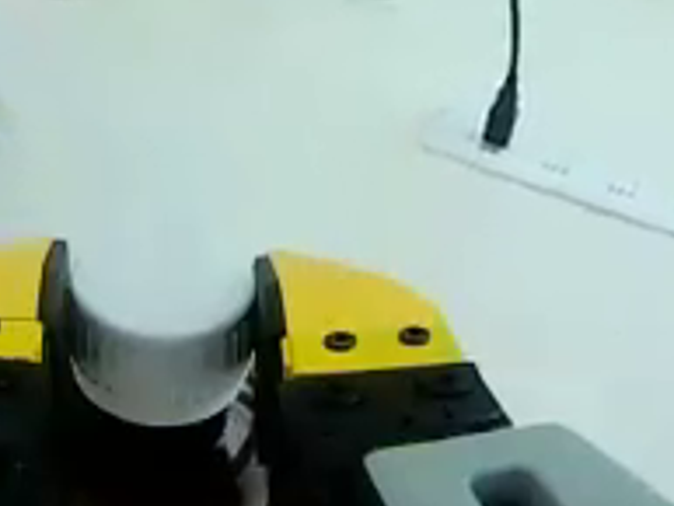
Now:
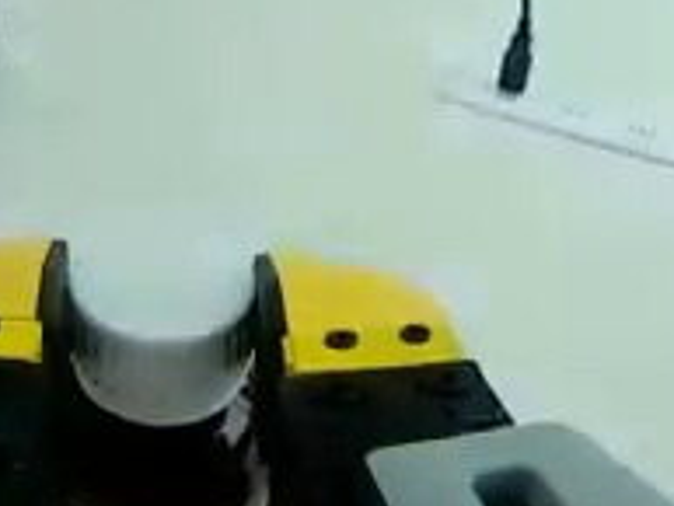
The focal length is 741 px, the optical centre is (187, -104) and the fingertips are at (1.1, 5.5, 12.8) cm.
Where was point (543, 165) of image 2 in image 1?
[527, 219]
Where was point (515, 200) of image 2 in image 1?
[492, 256]
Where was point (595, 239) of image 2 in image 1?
[569, 298]
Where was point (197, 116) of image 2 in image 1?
[184, 154]
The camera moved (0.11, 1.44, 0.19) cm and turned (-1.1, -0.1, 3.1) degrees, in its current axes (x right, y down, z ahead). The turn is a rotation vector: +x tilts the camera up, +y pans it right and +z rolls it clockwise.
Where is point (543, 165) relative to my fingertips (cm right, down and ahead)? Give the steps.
Match in image 1: (527, 219)
Lens distortion: too large to triangulate
Depth by eye ≈ 32.3 cm
Right of the camera ≈ 17.8 cm
Down from the camera ≈ 13.5 cm
Offset = (right, down, depth) − fingertips = (17.8, 13.5, 32.3) − (1.1, 5.5, 12.8) = (16.7, 8.0, 19.5) cm
Is that point where the fingertips would close? no
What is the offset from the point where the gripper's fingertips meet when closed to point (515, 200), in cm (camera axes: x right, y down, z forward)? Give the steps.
Match in image 1: (492, 256)
Lens distortion: too large to triangulate
Depth by eye ≈ 29.7 cm
Right of the camera ≈ 15.1 cm
Down from the camera ≈ 14.0 cm
Offset = (right, down, depth) − fingertips = (15.1, 14.0, 29.7) − (1.1, 5.5, 12.8) = (14.0, 8.5, 16.9) cm
Is that point where the fingertips would close? no
